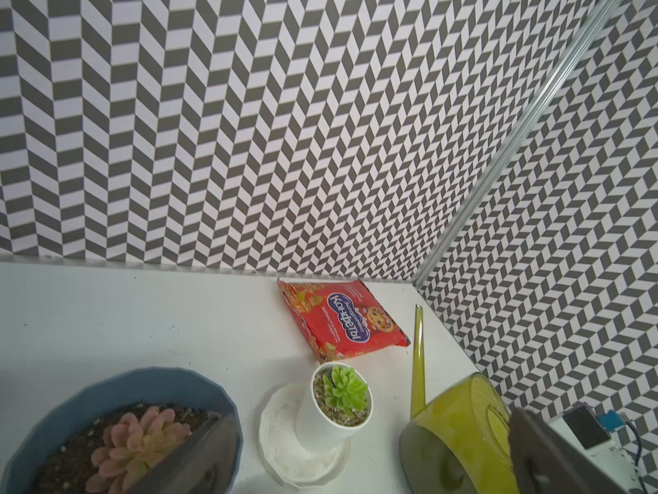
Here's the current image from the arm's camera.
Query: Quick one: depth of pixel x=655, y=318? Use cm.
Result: 50.4cm
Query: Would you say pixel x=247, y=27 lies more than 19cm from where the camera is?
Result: yes
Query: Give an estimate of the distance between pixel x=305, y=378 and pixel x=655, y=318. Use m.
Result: 0.695m
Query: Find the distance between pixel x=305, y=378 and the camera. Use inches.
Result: 18.8in
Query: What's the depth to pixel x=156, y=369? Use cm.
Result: 27.5cm
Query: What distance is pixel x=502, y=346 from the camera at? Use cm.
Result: 72.8cm
